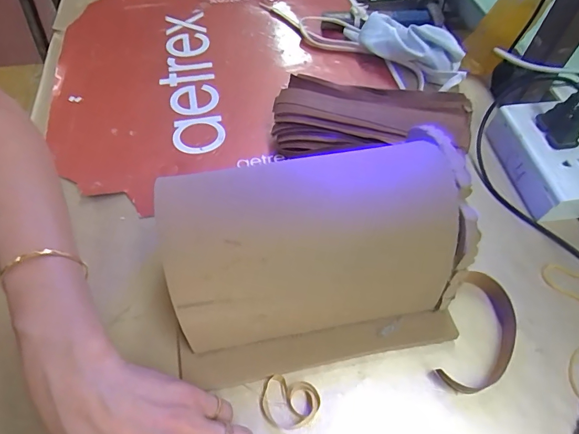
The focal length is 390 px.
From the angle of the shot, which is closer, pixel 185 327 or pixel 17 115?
pixel 185 327

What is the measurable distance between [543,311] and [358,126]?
0.22m

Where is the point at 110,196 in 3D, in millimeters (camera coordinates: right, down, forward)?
(-171, -20, 373)

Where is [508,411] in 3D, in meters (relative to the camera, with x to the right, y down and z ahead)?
(0.157, 0.139, 0.283)

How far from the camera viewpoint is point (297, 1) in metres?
0.58

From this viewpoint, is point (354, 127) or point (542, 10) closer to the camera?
point (354, 127)

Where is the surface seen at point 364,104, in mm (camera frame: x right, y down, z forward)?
(74, -111, 389)

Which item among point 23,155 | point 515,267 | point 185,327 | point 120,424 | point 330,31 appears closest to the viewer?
point 120,424

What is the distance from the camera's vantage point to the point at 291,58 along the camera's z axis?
0.50 m

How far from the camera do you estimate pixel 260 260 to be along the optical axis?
0.24m

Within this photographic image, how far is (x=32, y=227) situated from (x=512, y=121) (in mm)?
431

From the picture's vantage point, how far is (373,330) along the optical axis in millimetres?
297

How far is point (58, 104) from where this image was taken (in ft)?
1.48

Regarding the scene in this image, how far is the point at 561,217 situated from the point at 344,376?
256mm

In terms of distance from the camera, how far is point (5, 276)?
0.25 m

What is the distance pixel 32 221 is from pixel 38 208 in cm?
1.1

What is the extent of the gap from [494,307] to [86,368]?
0.30 m

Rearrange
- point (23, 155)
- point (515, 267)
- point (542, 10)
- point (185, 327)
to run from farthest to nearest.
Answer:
point (542, 10)
point (515, 267)
point (23, 155)
point (185, 327)

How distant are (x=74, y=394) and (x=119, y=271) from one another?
12.6 cm

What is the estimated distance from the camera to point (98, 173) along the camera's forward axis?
38.9cm

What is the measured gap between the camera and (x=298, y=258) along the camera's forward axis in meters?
0.25

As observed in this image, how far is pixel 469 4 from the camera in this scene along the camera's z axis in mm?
592

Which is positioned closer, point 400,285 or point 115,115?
point 400,285
